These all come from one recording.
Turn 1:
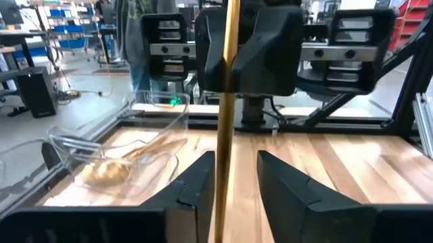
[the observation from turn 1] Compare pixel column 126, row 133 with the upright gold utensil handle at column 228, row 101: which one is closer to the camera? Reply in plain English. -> The upright gold utensil handle at column 228, row 101 is nearer.
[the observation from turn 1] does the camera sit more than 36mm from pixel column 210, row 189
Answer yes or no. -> Yes.
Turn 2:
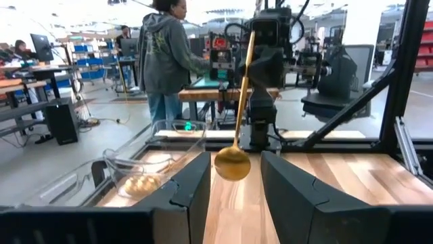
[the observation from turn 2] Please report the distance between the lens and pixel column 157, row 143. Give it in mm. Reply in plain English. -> The camera is 747mm from pixel column 157, row 143.
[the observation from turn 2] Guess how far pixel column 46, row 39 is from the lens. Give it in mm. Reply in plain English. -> Close to 3572mm.
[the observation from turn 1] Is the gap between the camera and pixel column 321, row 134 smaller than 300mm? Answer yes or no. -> No.
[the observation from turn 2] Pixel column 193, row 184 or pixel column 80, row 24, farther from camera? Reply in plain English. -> Pixel column 80, row 24 is further.
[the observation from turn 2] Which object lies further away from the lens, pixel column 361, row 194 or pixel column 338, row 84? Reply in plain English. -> Pixel column 338, row 84.
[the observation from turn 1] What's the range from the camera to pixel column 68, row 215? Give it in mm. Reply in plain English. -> 35mm or so.
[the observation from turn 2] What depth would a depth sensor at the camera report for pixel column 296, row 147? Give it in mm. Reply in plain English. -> I'd say 667mm.
